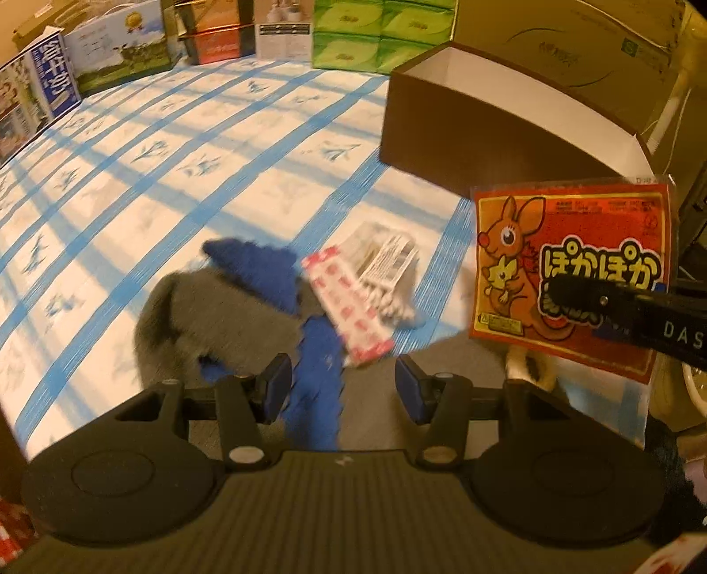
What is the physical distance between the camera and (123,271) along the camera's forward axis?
265 millimetres

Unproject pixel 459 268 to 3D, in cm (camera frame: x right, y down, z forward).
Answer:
(10.4, -1.1, 28.6)

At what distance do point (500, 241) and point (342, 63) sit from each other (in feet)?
1.781

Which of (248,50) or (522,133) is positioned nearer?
(522,133)

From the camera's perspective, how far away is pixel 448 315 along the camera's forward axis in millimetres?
259

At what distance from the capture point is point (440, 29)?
0.463 meters

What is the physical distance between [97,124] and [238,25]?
0.373 metres

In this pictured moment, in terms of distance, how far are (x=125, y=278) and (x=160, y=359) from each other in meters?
0.125

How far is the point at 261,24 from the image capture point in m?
0.517

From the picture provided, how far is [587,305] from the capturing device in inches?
5.73

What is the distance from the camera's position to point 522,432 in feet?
0.202

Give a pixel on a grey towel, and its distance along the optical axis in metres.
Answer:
[221,318], 0.213 metres

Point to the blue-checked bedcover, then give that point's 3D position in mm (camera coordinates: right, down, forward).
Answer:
[176,175], at (-201, -126, 345)

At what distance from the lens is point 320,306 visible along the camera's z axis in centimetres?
24.5

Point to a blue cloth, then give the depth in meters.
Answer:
(260, 268), 0.233 meters

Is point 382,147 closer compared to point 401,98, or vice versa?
point 401,98

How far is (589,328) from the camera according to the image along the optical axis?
147mm

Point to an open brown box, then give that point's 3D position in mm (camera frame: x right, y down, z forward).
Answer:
(485,132), at (135, -142, 274)

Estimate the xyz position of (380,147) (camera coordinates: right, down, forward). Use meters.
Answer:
(0.041, -0.152, 0.354)

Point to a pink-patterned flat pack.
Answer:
(349, 318)

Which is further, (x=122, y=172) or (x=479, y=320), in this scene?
(x=122, y=172)

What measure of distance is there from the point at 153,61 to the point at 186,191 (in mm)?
558
